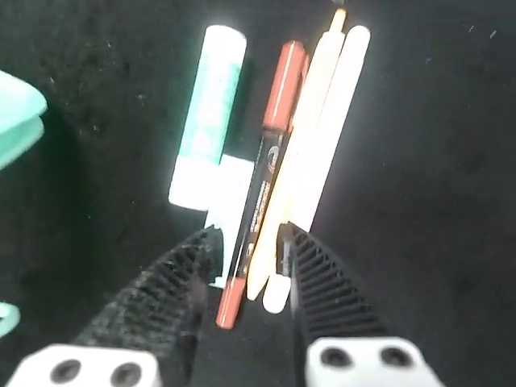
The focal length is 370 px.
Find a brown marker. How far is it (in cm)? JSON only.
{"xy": [293, 64], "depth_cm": 17.1}
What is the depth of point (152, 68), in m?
0.183
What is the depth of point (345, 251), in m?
0.188
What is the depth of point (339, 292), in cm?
9.7
